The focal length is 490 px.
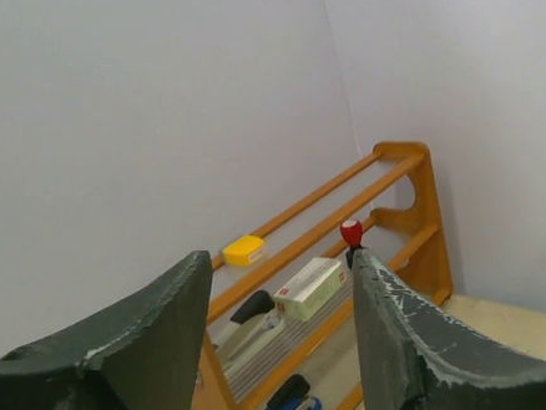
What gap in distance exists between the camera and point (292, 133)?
85.5 centimetres

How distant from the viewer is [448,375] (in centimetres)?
6.0

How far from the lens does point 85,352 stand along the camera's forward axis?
77 millimetres

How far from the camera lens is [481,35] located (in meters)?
0.702

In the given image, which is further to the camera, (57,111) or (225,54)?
(225,54)

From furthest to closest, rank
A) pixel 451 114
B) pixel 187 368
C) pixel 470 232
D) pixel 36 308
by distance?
pixel 470 232, pixel 451 114, pixel 36 308, pixel 187 368

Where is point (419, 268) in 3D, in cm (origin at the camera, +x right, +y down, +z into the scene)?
(27.7, 12.0, 90.4)

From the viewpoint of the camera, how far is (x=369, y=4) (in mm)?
814

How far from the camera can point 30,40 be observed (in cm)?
56.5

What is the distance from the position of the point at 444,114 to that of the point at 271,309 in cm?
43.5

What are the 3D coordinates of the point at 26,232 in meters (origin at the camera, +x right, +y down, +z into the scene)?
(-0.288, 0.031, 0.589)

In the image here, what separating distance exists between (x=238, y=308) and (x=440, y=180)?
0.438 meters

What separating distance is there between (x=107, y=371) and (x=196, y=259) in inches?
2.57

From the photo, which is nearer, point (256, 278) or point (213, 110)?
point (256, 278)

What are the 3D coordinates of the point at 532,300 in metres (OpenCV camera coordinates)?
(0.458, 0.170, 0.828)

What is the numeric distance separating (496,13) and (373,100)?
27.5cm

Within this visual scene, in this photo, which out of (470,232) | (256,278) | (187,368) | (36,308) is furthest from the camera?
(470,232)

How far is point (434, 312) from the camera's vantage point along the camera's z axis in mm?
96

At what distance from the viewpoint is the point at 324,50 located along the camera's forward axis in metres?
0.892

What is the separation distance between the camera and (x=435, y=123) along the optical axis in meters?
0.822

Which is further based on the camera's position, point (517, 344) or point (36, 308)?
point (517, 344)

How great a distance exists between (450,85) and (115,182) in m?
0.541

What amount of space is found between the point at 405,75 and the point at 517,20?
20.9cm
